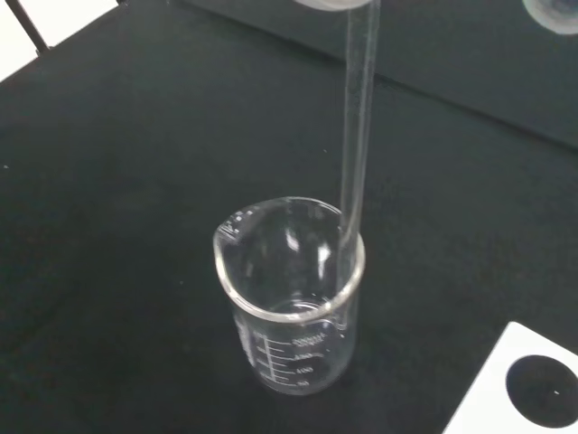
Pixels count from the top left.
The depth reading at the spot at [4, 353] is 33.6 cm.
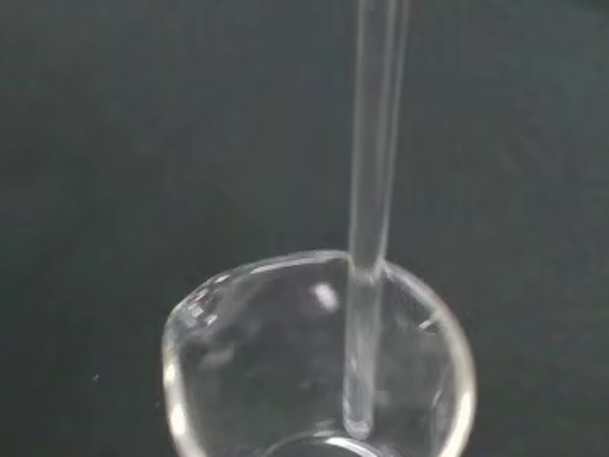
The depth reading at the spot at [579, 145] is 39.6 cm.
